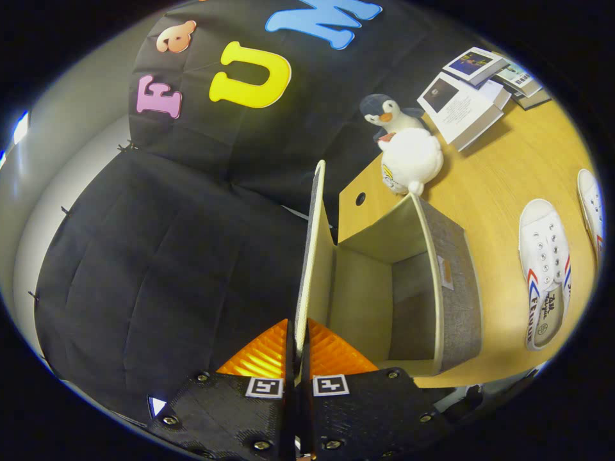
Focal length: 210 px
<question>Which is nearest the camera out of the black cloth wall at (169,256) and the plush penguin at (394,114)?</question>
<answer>The plush penguin</answer>
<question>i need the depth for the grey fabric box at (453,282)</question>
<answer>20.3 centimeters</answer>
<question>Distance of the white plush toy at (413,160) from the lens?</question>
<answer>40.9 centimeters</answer>
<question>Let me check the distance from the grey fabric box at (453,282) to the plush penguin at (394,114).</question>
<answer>47.2 centimeters</answer>
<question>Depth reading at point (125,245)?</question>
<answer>66.4 centimeters</answer>
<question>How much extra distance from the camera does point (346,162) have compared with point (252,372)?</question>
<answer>79.2 centimeters</answer>
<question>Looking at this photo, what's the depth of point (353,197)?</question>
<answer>85.0 centimeters</answer>
